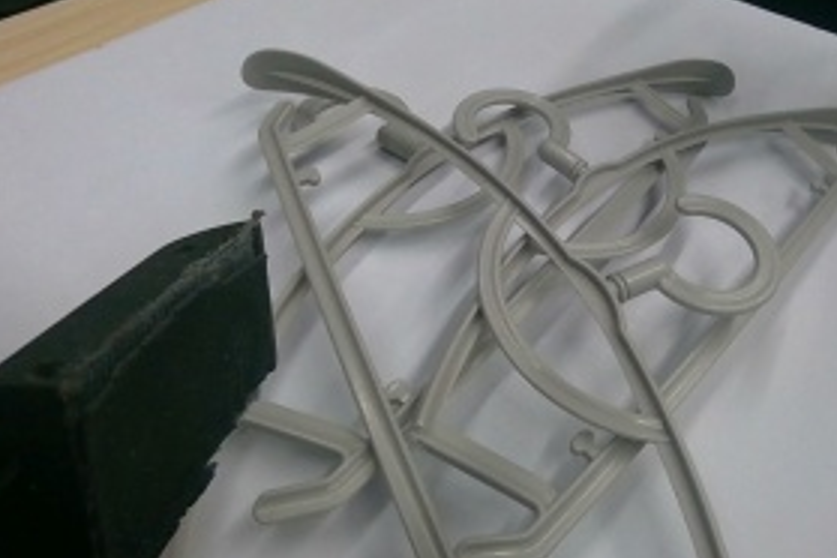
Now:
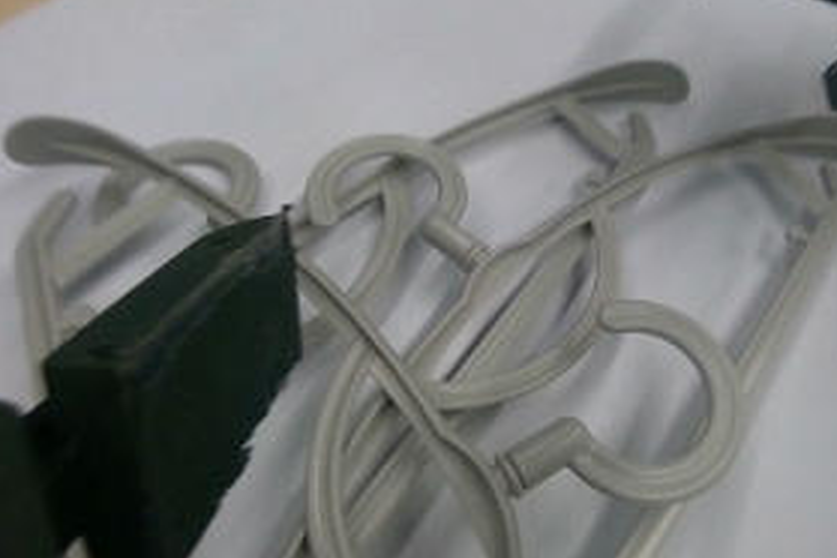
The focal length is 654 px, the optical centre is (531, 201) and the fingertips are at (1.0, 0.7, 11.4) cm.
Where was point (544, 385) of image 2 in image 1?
[637, 252]
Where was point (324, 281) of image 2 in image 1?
[477, 170]
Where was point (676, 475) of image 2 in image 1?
[737, 296]
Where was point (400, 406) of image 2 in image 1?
[539, 244]
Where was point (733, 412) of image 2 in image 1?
[777, 264]
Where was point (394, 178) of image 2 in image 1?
[512, 123]
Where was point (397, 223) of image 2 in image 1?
[516, 152]
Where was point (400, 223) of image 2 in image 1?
[518, 152]
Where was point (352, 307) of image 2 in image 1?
[503, 181]
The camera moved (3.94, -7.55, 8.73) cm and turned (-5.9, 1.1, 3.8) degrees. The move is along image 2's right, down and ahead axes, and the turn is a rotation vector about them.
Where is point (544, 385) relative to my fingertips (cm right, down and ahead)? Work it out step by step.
In image 1: (637, 252)
Lens distortion: small
Without the rotation = (637, 252) rotated by (5.9, -1.1, -3.8) degrees = (625, 178)
Parallax in y = 178 - 385 = -207 px
Pixels from centre = 178 - 201 = -23 px
Depth = (focal length * move down - pixels from centre * move ahead) / parallax = (654 * (-7.55) - (-23) * 8.73) / (-207) = (-4937.7 - (-200.79)) / (-207) = -4736.91 / (-207) = 22.9 cm
Right of the camera = (x - centre x) * depth / focal length = (544 - 531) * 22.9 / 654 = 0.5 cm
Down from the camera = (y - centre y) * depth / focal length = (385 - 201) * 22.9 / 654 = 6.4 cm
From the fingertips = (right, down, depth) - fingertips = (0.5, 6.4, 22.9) - (1.0, 0.7, 11.4) = (-0.5, 5.7, 11.5) cm
Would the fingertips close on that exact spot? no
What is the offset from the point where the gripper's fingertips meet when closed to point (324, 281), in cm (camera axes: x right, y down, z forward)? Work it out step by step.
In image 1: (477, 170)
Lens distortion: small
Without the rotation = (477, 170) rotated by (5.9, -1.1, -3.8) degrees = (460, 106)
Parallax in y = 106 - 281 = -175 px
Pixels from centre = 106 - 201 = -95 px
Depth = (focal length * move down - pixels from centre * move ahead) / parallax = (654 * (-7.55) - (-95) * 8.73) / (-175) = (-4937.7 - (-829.35)) / (-175) = -4108.35 / (-175) = 23.5 cm
Right of the camera = (x - centre x) * depth / focal length = (324 - 531) * 23.5 / 654 = -7.4 cm
Down from the camera = (y - centre y) * depth / focal length = (281 - 201) * 23.5 / 654 = 2.9 cm
From the fingertips = (right, down, depth) - fingertips = (-7.4, 2.9, 23.5) - (1.0, 0.7, 11.4) = (-8.4, 2.2, 12.1) cm
Would the fingertips close on that exact spot? no
